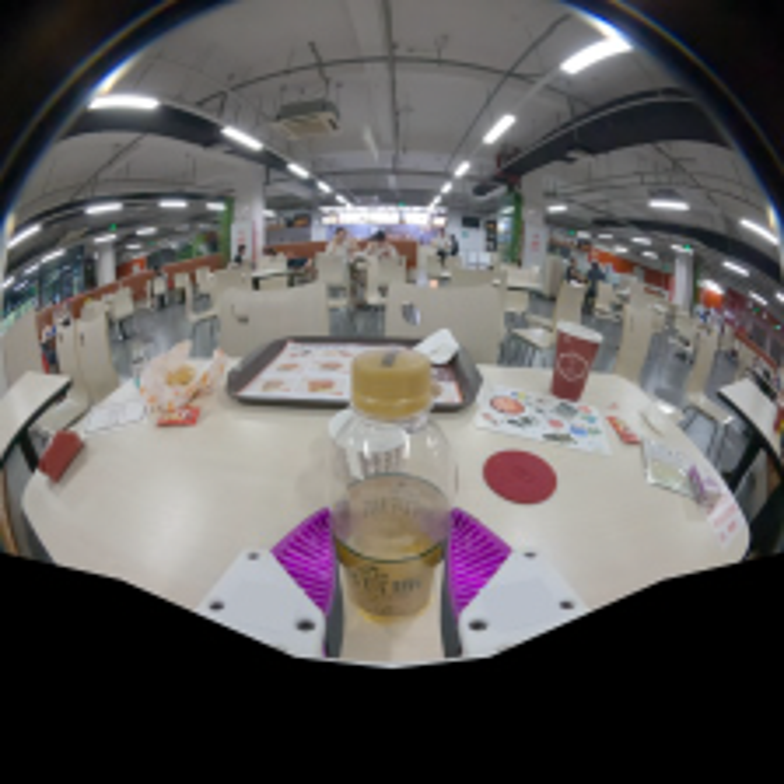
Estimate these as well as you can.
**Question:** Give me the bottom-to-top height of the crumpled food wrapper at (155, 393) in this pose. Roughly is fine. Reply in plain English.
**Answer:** In this pose, the height of the crumpled food wrapper at (155, 393) is 64 millimeters.

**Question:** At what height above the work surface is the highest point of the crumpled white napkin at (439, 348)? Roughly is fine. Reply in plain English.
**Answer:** The top of the crumpled white napkin at (439, 348) is 48 millimeters above the work surface.

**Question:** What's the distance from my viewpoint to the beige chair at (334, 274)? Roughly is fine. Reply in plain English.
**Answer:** The distance from the camera to the beige chair at (334, 274) is 3601 millimeters.

